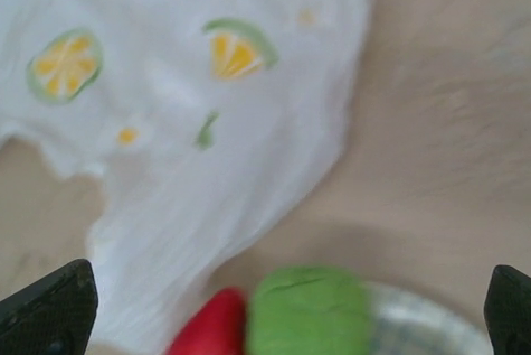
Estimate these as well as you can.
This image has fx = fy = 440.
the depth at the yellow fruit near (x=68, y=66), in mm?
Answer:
From where the picture was taken, the yellow fruit near (x=68, y=66) is about 349 millimeters away.
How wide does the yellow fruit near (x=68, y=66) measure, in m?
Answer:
The real width of the yellow fruit near (x=68, y=66) is roughly 0.063 meters.
